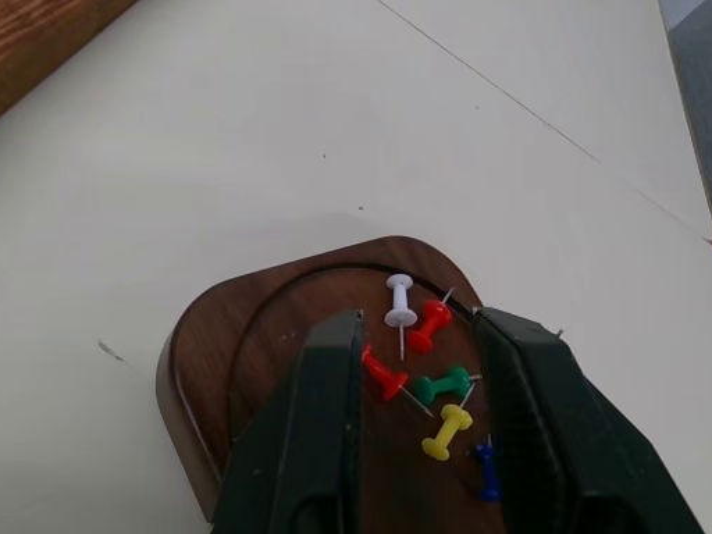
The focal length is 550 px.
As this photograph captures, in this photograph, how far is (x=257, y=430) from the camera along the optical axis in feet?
0.22

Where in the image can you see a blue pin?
[488, 474]

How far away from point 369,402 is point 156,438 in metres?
0.05

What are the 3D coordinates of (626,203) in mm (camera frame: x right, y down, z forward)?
(139, -32, 279)

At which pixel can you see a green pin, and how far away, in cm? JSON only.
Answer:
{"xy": [442, 387], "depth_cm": 14.0}

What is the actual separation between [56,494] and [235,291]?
5.3cm

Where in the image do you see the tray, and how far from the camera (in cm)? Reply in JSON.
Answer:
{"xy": [224, 363], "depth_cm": 11.5}

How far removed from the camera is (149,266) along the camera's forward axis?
5.17 inches

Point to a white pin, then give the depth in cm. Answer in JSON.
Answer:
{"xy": [401, 296], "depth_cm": 14.8}

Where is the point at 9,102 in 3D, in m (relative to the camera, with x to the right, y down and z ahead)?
(-0.081, -0.039, 0.129)

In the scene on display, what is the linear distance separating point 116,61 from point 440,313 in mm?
114

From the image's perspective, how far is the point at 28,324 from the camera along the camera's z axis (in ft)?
0.37

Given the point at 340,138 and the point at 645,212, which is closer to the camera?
the point at 340,138

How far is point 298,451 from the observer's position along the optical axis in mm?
63

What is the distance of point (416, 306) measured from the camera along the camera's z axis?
0.15 meters

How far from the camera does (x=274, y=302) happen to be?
131mm

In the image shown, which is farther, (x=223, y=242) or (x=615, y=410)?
(x=223, y=242)

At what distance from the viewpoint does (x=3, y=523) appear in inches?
3.74

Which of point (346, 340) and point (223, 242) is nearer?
point (346, 340)

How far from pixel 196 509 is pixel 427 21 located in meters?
0.24

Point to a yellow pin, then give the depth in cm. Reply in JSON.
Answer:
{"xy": [447, 431], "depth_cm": 13.3}

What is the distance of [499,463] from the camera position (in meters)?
0.08
